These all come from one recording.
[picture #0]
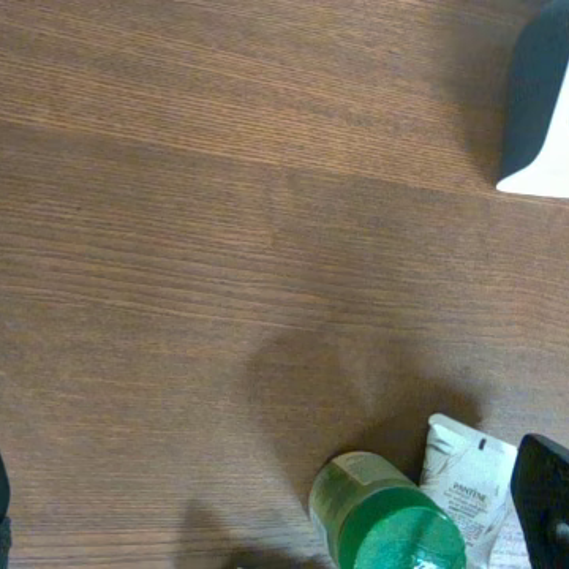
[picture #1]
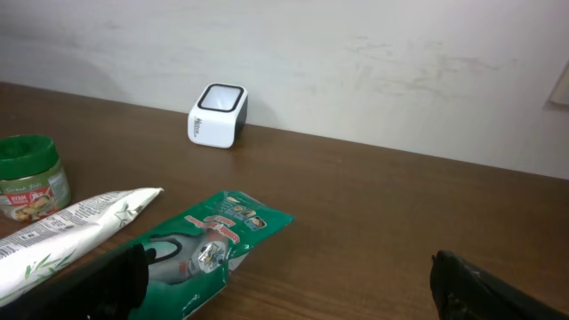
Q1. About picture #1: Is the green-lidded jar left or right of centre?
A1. Left.

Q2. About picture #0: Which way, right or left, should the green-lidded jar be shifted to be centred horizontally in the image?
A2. Left.

